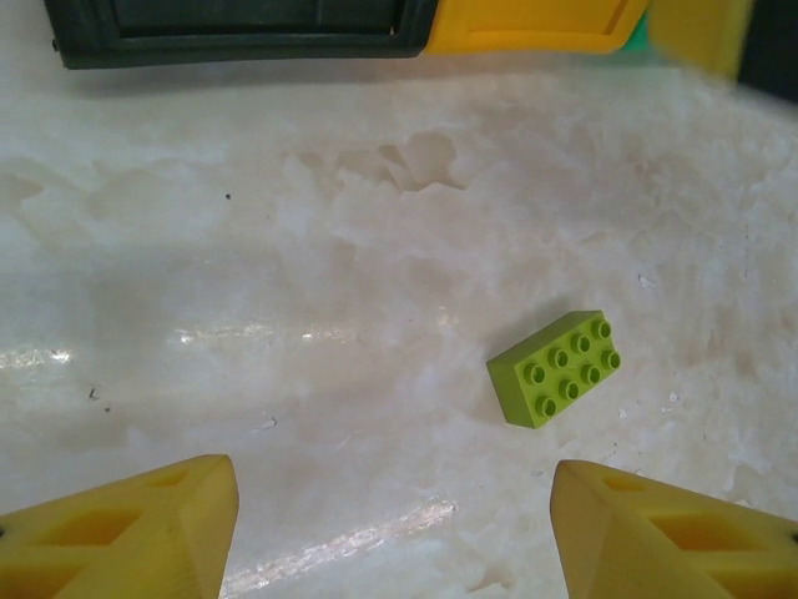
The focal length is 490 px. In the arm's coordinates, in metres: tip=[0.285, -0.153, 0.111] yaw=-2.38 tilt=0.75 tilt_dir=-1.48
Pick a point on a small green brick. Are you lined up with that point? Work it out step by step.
Small green brick: at (544, 373)
Going straight down, the gripper lands at: (258, 421)
Error right in the picture ≈ 0.119 m
Error up in the picture ≈ 0.016 m
Picture right, in the arm's axes = (cos(yaw), sin(yaw)) = (cos(-2.38), sin(-2.38)) = (-0.724, -0.690)
Picture up, in the arm's axes = (-sin(yaw), cos(yaw)) = (0.690, -0.724)
Move = error right × picture right + error up × picture up = 0.119 × (-0.724, -0.690) + 0.016 × (0.690, -0.724) = (-0.075, -0.094) m
Goal = tip + move = (0.285, -0.153) + (-0.075, -0.094) = (0.210, -0.247) m
Length of the move = √((-0.075)² + (-0.094)²) = 0.120 m
Lined up (within 0.02 m)? 0.120 ≥ 0.02, so no
